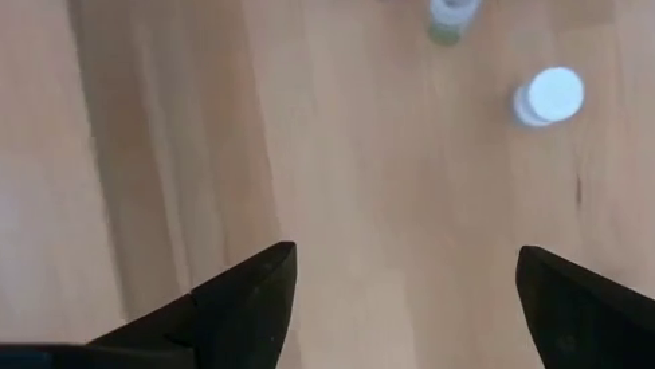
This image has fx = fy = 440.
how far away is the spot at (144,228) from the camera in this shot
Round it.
I'd estimate 15in.
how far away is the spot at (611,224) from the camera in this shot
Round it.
I'd estimate 13in.
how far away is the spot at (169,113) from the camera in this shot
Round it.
I'd estimate 15in.
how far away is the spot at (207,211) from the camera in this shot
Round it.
I'd estimate 15in.
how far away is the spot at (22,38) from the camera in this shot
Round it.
I'd estimate 9in.
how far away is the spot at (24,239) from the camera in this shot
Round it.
I'd estimate 9in.
